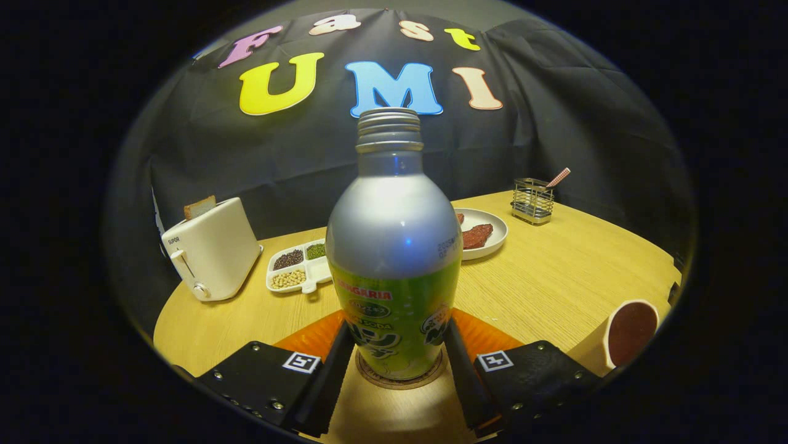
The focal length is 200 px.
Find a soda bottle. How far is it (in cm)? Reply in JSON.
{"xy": [394, 246], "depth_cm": 7.2}
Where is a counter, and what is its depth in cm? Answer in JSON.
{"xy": [554, 277], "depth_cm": 21.9}
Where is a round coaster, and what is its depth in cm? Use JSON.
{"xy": [400, 377], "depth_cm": 11.9}
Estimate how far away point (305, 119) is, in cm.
45.9
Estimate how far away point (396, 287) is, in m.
0.075
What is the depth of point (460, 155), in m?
0.663
